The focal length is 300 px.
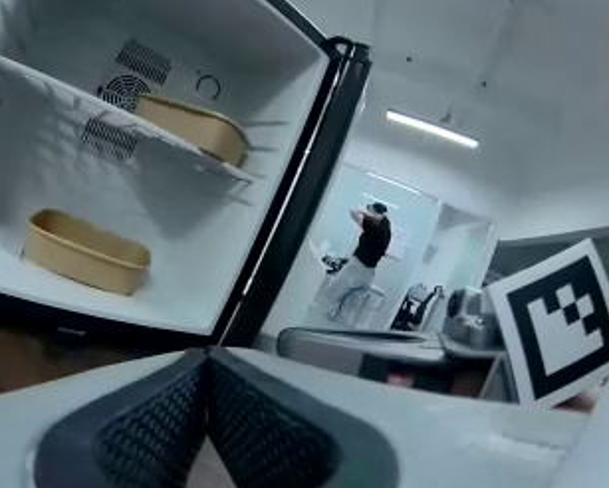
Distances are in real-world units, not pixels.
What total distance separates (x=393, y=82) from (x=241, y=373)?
485.0 cm

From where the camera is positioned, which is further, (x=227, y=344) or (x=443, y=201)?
(x=443, y=201)

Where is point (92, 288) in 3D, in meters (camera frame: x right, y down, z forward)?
(-0.250, 0.062, 0.302)

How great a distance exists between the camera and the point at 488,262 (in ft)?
14.580

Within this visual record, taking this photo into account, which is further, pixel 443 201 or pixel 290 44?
pixel 443 201

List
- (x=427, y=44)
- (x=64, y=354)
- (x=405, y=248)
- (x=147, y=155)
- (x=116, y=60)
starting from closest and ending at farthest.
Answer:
1. (x=64, y=354)
2. (x=116, y=60)
3. (x=147, y=155)
4. (x=427, y=44)
5. (x=405, y=248)

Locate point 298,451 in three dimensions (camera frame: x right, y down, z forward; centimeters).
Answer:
(0.1, 5.3, 7.2)

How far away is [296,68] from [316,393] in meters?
0.426

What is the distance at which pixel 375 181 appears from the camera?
178.08 inches

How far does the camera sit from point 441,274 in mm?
4847

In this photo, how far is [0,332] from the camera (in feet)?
0.667

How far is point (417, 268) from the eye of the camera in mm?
4590

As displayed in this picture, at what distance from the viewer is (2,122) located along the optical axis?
255 millimetres

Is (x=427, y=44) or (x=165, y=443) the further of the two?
(x=427, y=44)

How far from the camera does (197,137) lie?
0.325 meters

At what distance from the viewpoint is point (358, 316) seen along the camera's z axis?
3436 mm

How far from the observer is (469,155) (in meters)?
4.605

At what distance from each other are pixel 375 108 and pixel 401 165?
41.47 inches

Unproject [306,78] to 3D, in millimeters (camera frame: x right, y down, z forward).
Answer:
(12, -228, 386)

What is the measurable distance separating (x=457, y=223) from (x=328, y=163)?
198.48 inches

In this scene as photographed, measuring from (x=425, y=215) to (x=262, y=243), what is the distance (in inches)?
177.06

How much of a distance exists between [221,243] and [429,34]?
393.3 centimetres

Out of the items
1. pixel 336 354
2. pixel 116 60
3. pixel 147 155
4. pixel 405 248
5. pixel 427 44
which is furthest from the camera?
pixel 405 248
